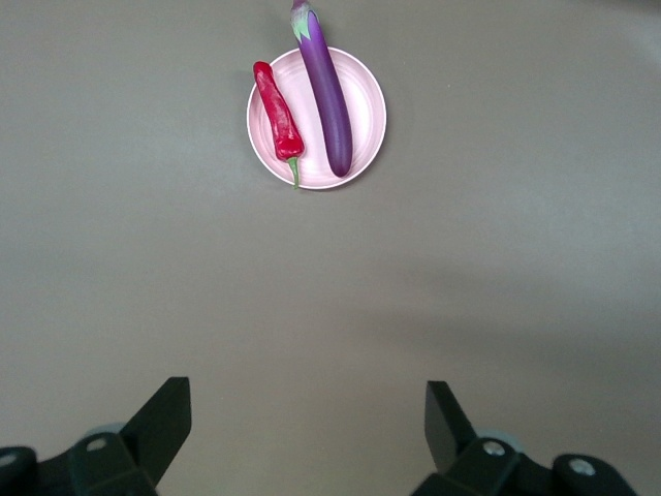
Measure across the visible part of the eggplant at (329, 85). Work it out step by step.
True size ≈ 3.7 cm
Edge pixels: (313, 90), (339, 83)
Size in pixels = √((339 - 313)² + (90 - 83)²) = 27 px
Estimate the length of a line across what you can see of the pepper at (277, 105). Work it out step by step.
True size ≈ 16.1 cm
Edge pixels: (265, 62), (298, 179)
Size in pixels = √((298 - 265)² + (179 - 62)²) = 122 px
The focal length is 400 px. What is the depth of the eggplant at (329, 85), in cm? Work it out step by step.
Depth = focal length × true size / size in pixels = 400 × 3.7 / 27 = 54.8 cm
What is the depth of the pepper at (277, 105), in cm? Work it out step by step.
Depth = focal length × true size / size in pixels = 400 × 16.1 / 122 = 52.8 cm
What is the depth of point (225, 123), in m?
0.60
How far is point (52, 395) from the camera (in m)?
0.65
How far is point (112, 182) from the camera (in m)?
0.61
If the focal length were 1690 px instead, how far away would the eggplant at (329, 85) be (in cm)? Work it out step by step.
Depth = focal length × true size / size in pixels = 1690 × 3.7 / 27 = 231.6 cm
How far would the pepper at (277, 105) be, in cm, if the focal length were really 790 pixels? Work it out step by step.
Depth = focal length × true size / size in pixels = 790 × 16.1 / 122 = 104.3 cm
